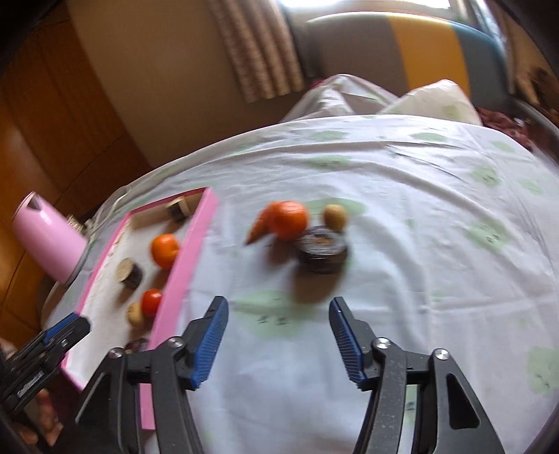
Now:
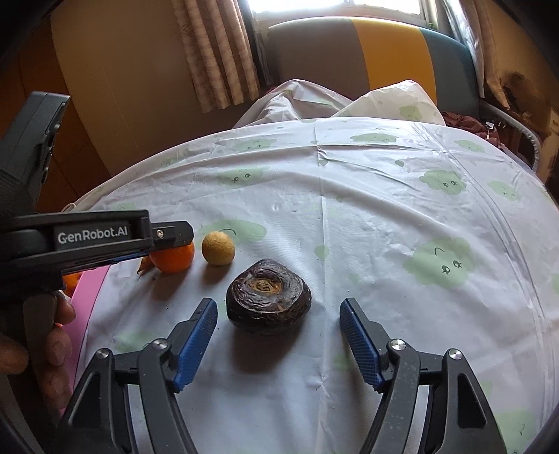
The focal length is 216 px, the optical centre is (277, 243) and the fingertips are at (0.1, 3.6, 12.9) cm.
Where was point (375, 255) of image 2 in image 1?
[446, 227]
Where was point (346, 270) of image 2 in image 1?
[429, 236]
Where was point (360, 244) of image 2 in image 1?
[435, 219]
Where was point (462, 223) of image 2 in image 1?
[499, 210]
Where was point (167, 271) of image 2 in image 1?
[284, 238]
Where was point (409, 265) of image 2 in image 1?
[468, 235]
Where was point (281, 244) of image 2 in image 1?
[380, 217]
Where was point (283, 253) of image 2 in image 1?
[383, 223]
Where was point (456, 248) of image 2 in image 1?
[496, 227]
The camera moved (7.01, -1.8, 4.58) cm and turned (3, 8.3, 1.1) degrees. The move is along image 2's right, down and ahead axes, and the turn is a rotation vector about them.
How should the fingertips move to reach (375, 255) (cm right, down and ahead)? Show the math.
Same point in image 1: (446, 227)
Lens distortion: too large to triangulate
Estimated depth ≈ 13.9 cm
Right of the camera ≈ 6.8 cm
Down from the camera ≈ 0.9 cm
From the fingertips = (right, down, depth) - fingertips = (6.8, 0.9, 13.9) - (0.1, 3.6, 12.9) = (6.7, -2.7, 1.0) cm
Between the fingers? no
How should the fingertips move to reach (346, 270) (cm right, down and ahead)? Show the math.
Same point in image 1: (429, 236)
Lens distortion: too large to triangulate
Estimated depth ≈ 13.7 cm
Right of the camera ≈ 4.5 cm
Down from the camera ≈ 1.8 cm
From the fingertips = (right, down, depth) - fingertips = (4.5, 1.8, 13.7) - (0.1, 3.6, 12.9) = (4.4, -1.8, 0.8) cm
Between the fingers? maybe
